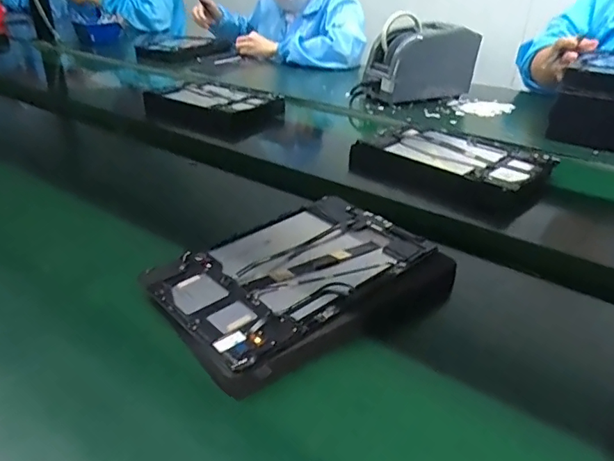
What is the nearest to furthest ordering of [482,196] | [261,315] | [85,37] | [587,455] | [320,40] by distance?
[587,455] < [261,315] < [482,196] < [320,40] < [85,37]

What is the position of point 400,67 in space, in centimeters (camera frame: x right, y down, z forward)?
(18.2, -32.0, 95.9)

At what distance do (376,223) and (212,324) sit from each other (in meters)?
0.215

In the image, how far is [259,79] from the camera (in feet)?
4.861

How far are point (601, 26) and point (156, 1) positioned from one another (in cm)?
156.3

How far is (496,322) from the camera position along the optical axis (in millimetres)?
825

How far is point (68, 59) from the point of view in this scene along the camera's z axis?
76.22 inches

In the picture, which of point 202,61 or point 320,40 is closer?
point 320,40

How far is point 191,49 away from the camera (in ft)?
4.908

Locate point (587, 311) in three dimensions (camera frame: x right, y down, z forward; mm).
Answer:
(452, 131, 796)

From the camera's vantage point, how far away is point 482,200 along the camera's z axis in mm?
678

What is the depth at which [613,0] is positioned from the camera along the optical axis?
38.88 inches

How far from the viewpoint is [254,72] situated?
147.8 centimetres

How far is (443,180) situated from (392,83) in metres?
0.336

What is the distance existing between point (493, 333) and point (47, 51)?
5.969ft

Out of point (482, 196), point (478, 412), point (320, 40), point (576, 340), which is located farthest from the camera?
point (320, 40)

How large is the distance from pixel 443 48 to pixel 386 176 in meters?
0.399

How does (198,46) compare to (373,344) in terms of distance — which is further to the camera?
(198,46)

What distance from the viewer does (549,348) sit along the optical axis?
81.4 centimetres

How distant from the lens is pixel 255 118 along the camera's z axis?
927 millimetres

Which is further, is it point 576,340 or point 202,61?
point 202,61

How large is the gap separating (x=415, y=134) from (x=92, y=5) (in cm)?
169.3

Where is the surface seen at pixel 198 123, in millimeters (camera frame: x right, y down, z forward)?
(-214, -210, 951)
